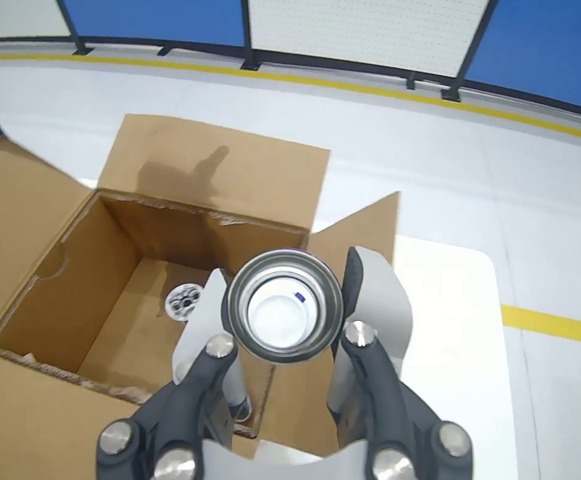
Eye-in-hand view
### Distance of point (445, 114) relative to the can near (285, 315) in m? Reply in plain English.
I get 2.26m.

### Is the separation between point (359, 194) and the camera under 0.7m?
no

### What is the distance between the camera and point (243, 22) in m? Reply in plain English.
Looks like 2.00m.

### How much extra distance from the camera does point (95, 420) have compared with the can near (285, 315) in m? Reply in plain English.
About 0.14m further away.

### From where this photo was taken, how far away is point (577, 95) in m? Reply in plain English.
Estimated at 1.89m.

